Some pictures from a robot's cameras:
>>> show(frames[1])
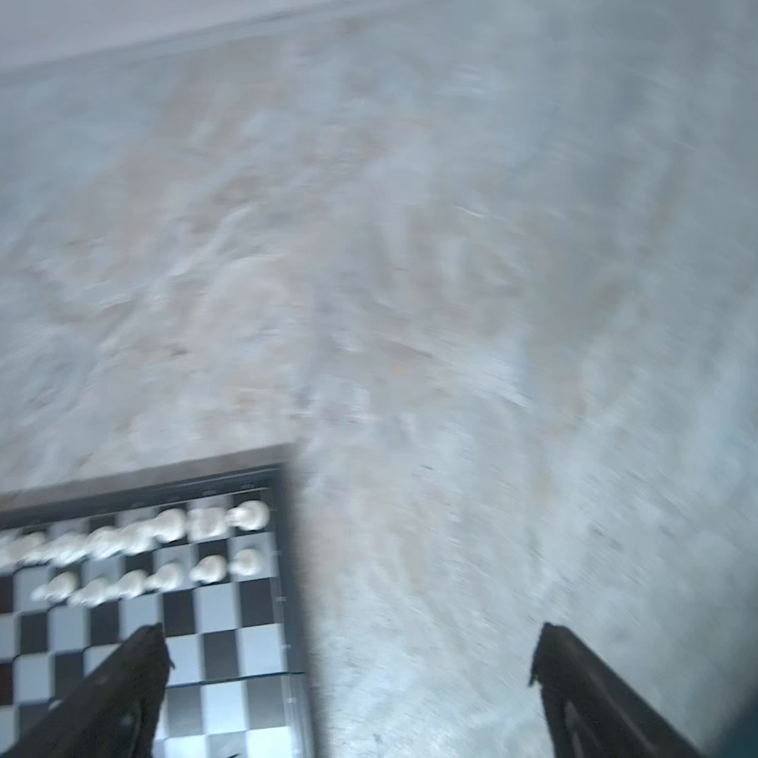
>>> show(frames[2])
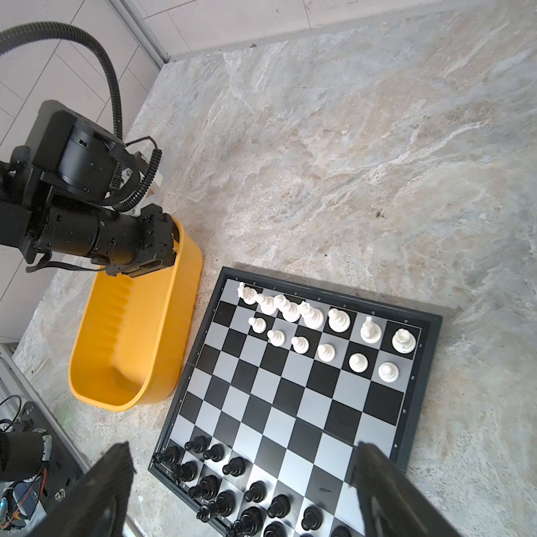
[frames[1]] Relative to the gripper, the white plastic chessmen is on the left.
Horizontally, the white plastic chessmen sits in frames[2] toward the right.
